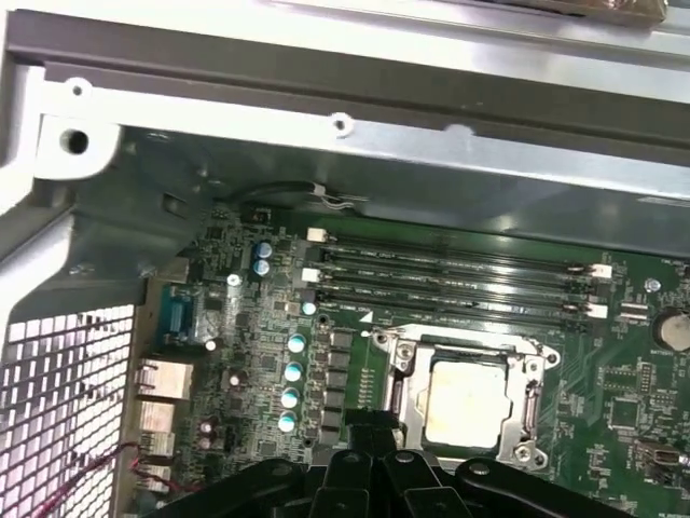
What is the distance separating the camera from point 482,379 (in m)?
0.225

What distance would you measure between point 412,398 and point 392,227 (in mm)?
92

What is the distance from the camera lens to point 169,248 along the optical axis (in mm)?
166

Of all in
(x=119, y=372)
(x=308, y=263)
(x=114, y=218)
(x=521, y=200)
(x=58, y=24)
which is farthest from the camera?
(x=308, y=263)

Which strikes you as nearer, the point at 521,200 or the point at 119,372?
the point at 521,200

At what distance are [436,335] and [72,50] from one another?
0.652 ft

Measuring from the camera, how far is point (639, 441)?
0.235m

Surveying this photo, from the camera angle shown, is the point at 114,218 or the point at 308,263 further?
the point at 308,263

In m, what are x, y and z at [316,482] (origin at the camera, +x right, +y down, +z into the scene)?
(-0.007, 0.055, 0.106)

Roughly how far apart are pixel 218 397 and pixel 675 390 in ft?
0.833

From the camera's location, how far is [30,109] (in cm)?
8.0

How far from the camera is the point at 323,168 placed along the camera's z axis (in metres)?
0.155

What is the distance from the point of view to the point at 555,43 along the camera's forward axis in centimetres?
26.0

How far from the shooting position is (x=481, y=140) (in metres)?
0.083

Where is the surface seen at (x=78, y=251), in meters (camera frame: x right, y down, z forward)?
(-0.065, -0.003, 0.103)

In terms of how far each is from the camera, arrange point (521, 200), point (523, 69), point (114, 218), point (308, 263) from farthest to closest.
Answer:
point (523, 69) → point (308, 263) → point (521, 200) → point (114, 218)

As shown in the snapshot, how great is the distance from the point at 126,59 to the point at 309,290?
14.5cm

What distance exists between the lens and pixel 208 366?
0.229 m

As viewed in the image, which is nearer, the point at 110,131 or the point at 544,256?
the point at 110,131

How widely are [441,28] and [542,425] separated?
23.9 cm

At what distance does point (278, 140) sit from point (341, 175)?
0.082 metres

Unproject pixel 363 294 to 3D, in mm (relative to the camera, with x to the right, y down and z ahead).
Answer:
(10, 16, 231)

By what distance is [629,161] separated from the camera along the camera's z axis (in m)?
0.083
